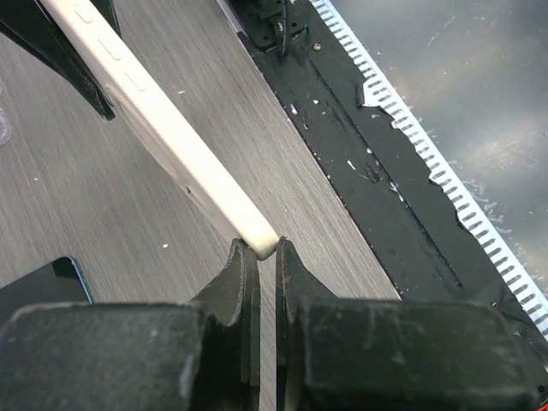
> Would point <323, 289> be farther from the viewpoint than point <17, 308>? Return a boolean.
false
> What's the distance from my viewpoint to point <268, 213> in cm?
36.6 centimeters
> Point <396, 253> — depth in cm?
35.2 centimeters
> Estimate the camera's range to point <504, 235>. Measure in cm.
35.4 centimeters
